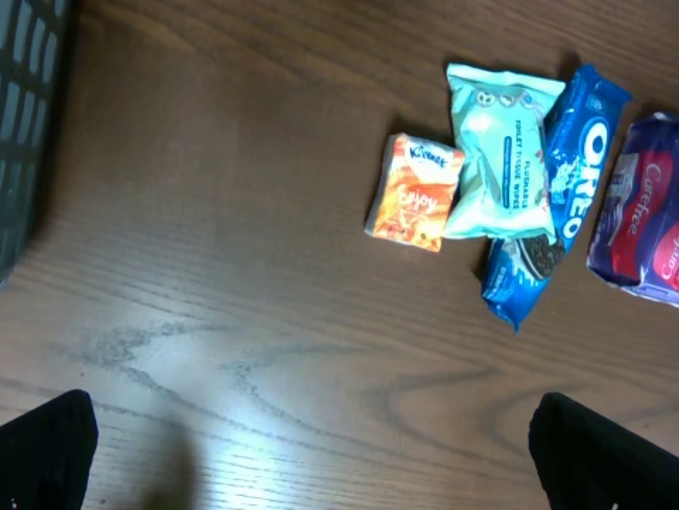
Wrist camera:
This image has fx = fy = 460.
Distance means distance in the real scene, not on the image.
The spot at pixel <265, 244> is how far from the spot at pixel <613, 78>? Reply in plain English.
The distance from the spot at pixel <613, 78> to the spot at pixel <265, 244> is 30.2 cm.
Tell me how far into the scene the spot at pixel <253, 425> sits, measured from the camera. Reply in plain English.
The camera sees the spot at pixel <253, 425> at a depth of 34.4 cm.
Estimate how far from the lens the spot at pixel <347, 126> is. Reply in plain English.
Looking through the camera, the spot at pixel <347, 126> is about 33.1 cm away.
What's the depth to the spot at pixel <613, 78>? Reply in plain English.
The distance from the camera to the spot at pixel <613, 78> is 37.3 cm.
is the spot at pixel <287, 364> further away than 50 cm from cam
No.
